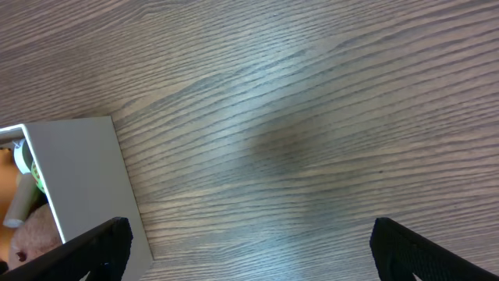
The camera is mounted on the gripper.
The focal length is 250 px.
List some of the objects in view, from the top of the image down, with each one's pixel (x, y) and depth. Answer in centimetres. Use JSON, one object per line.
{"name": "white box", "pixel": [79, 163], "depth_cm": 23.0}
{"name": "brown plush toy", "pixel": [39, 235], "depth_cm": 22.2}

